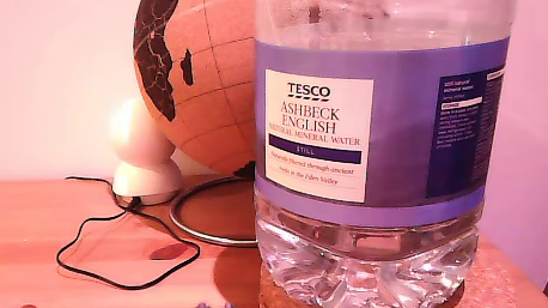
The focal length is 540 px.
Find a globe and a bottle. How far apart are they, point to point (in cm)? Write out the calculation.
Globe: pixel (194, 23), depth ≈ 44.6 cm
Bottle: pixel (385, 12), depth ≈ 28.2 cm
Gap across the image ≈ 11.3 cm
Depth gap = 44.6 - 28.2 = 16.4 cm
Total distance = √(gap across the image² + depth gap²) = √(11.3² + 16.4²) = 19.9 cm
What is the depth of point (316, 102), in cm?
31.2
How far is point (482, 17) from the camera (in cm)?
28.6
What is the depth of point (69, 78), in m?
0.690
